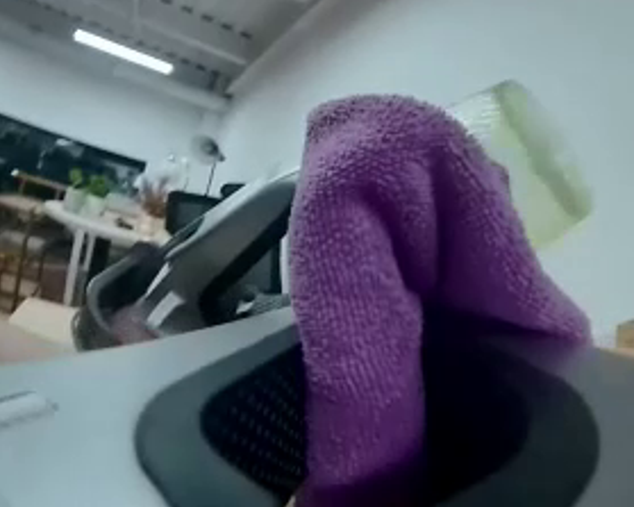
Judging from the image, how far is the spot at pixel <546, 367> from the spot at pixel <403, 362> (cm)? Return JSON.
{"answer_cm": 3}
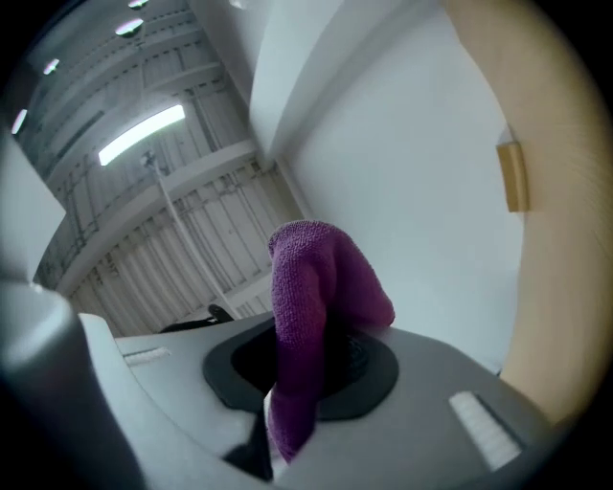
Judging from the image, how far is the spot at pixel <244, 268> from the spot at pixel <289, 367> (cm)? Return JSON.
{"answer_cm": 190}
